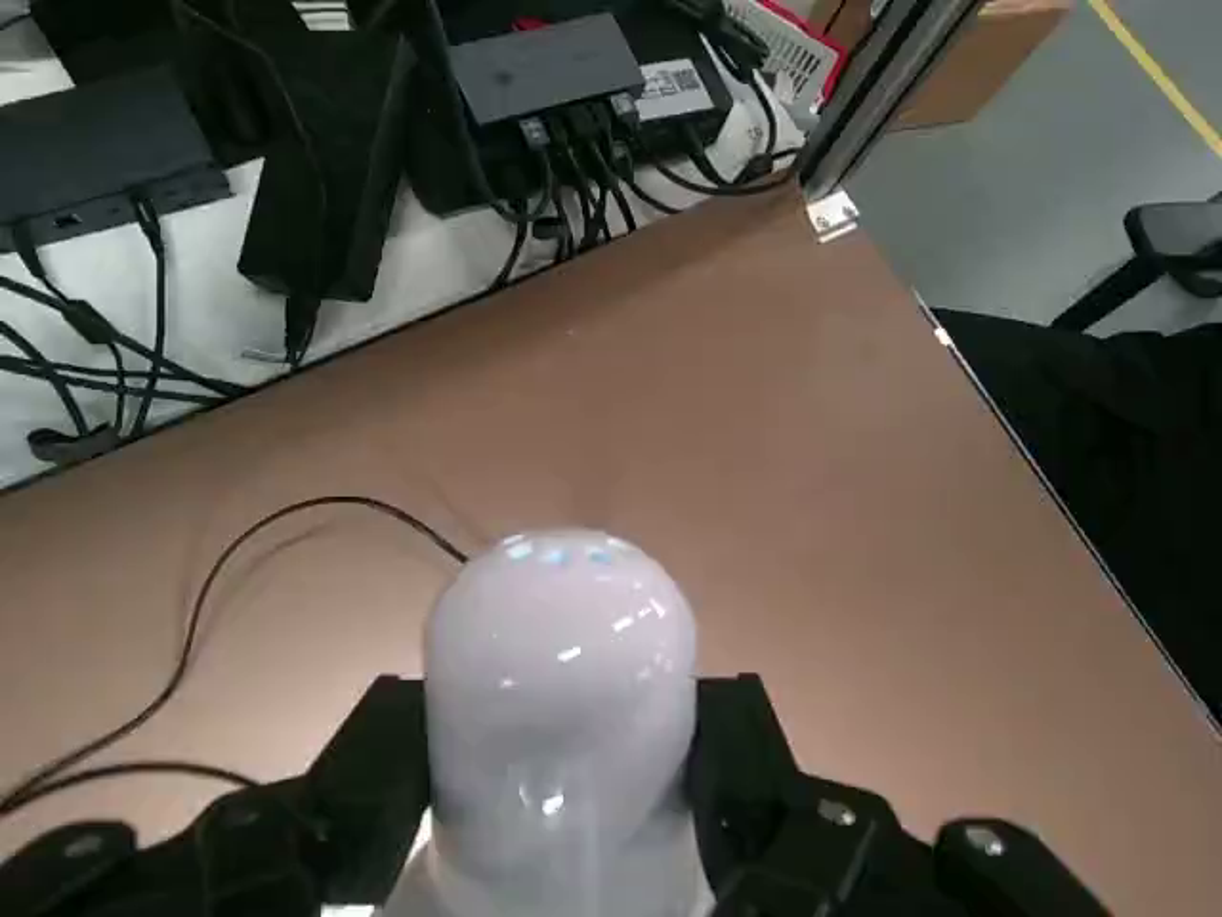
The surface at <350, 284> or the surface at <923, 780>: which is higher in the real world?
the surface at <350, 284>
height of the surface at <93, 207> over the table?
2.0 cm
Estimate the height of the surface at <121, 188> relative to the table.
3.0 cm
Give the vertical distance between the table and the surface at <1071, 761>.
0.0 cm
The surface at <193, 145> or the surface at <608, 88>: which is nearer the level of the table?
the surface at <193, 145>
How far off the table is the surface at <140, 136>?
3.3 cm
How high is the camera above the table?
49.3 cm
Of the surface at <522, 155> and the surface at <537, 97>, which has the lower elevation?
the surface at <522, 155>
